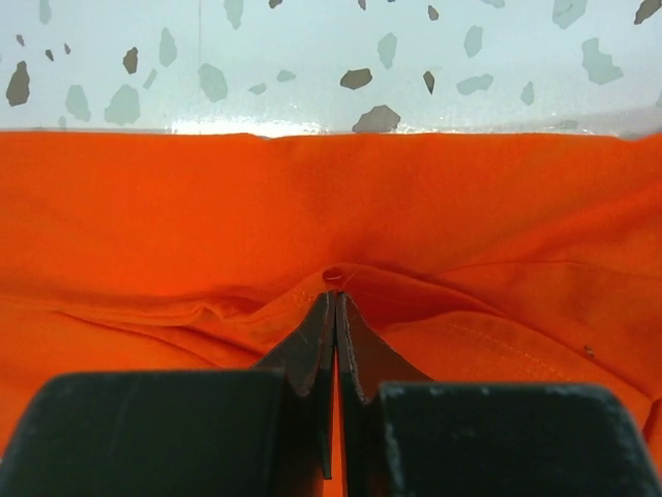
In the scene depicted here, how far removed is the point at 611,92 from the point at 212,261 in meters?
0.187

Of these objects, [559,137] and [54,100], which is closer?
[559,137]

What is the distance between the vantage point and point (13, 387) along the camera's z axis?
256 millimetres

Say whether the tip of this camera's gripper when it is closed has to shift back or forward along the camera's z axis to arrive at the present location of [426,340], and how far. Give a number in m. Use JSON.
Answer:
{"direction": "forward", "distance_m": 0.029}

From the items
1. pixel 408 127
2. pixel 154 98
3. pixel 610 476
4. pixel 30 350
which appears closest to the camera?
pixel 610 476

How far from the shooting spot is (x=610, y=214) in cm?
15.1

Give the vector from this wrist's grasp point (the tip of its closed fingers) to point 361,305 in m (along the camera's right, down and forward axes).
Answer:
(0.011, 0.005, 0.035)

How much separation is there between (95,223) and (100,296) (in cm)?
4.1

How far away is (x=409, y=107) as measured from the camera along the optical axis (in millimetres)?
175

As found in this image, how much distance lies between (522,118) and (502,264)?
0.060 meters

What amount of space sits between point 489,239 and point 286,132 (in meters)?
0.103

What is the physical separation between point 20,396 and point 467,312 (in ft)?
0.911

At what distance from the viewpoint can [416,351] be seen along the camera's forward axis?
7.10 inches

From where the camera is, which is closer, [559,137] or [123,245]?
[559,137]

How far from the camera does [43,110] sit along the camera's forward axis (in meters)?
0.219

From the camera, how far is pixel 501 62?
0.535 ft

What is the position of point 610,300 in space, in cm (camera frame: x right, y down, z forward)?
(10.5, 1.8, 15.6)

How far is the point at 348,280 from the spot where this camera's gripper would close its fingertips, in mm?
33

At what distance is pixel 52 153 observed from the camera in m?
0.219

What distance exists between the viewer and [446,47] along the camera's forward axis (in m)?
0.167

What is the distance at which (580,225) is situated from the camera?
155mm

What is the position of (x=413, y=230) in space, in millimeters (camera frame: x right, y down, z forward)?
(31, -10, 171)

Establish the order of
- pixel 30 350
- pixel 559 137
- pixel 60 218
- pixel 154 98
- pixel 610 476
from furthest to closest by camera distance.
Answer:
pixel 30 350 → pixel 60 218 → pixel 154 98 → pixel 559 137 → pixel 610 476

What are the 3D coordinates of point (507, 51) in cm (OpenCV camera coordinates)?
(6.8, -8.2, 16.2)

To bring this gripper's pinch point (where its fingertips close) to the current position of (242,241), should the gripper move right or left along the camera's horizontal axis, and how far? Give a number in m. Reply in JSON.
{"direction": "left", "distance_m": 0.045}

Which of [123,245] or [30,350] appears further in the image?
[30,350]

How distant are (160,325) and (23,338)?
107 millimetres
